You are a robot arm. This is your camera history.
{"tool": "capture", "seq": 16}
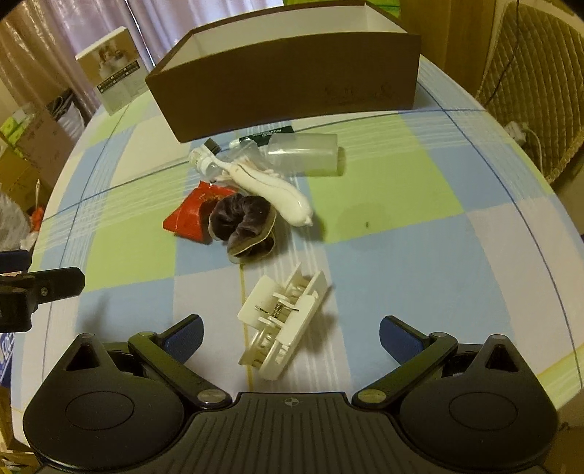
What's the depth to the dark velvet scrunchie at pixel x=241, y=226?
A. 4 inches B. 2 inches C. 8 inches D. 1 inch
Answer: C
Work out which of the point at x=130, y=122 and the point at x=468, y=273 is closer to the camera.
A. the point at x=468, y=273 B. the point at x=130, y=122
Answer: A
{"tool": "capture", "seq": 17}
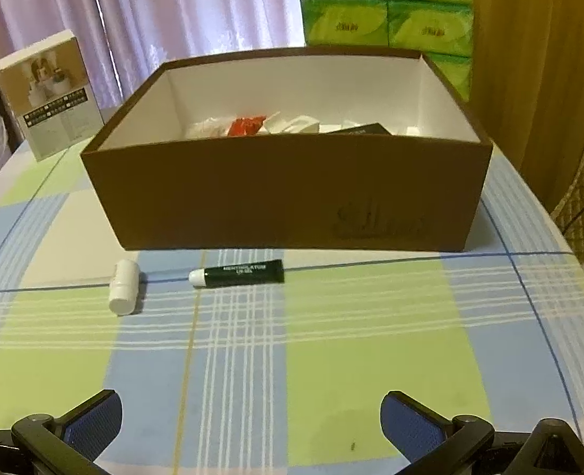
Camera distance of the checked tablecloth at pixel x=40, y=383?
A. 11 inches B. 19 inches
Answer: A
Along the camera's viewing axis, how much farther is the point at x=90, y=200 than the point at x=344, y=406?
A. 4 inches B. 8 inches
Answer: B
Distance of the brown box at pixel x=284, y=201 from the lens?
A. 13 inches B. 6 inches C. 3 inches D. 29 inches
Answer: A
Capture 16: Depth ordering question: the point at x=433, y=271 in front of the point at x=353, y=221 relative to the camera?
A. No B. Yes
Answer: B
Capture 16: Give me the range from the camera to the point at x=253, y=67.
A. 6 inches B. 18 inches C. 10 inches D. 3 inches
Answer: C
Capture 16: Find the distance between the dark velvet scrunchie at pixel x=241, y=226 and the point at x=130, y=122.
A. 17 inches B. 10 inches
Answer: A
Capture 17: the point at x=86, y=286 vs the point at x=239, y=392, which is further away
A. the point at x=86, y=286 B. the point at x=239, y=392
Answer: A
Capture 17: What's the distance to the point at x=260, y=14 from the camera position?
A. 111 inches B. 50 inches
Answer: B
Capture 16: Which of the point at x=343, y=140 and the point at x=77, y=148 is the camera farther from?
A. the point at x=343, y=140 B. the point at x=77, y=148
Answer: B
